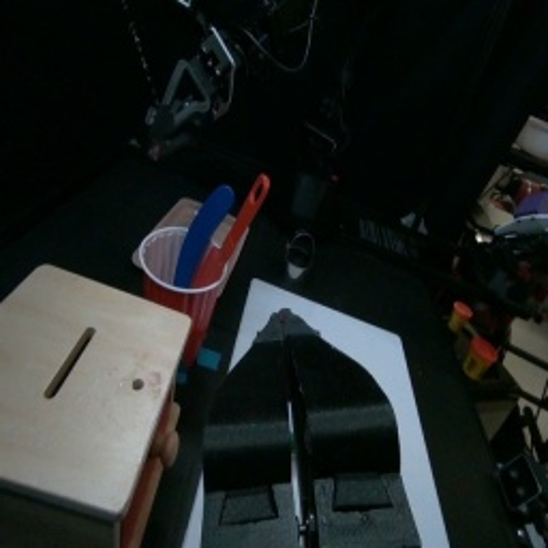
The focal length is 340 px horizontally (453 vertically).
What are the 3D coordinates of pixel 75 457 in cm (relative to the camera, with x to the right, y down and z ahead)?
(-12.7, 8.7, 21.4)

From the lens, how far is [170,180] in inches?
28.56

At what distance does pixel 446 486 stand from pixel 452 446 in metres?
0.060

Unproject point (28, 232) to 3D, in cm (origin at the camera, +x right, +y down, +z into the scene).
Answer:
(-37.0, -5.1, 50.3)

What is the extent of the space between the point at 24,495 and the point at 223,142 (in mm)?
783

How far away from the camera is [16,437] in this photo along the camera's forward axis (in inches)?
8.34

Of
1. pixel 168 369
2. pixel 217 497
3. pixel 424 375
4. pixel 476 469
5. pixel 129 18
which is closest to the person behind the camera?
pixel 217 497

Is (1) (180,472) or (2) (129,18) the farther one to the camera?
(2) (129,18)

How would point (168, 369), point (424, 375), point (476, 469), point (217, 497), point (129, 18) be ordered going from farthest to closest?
point (129, 18) → point (424, 375) → point (476, 469) → point (168, 369) → point (217, 497)

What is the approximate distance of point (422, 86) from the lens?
2.531 ft

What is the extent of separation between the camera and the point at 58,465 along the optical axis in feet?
0.683

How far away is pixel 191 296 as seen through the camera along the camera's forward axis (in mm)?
351

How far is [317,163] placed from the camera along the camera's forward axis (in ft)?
2.383

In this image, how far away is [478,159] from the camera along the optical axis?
80.1cm

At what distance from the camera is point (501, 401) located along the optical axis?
2.909 ft

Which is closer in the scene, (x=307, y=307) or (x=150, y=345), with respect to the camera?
(x=150, y=345)

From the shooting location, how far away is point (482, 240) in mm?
867

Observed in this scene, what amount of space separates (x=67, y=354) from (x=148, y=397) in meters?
0.070

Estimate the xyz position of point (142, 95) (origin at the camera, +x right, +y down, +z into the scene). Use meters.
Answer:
(-0.313, -0.326, 0.796)

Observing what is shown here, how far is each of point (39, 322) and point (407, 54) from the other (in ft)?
2.624

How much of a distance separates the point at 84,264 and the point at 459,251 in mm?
853

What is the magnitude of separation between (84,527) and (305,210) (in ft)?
1.937

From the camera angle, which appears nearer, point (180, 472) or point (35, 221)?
point (180, 472)
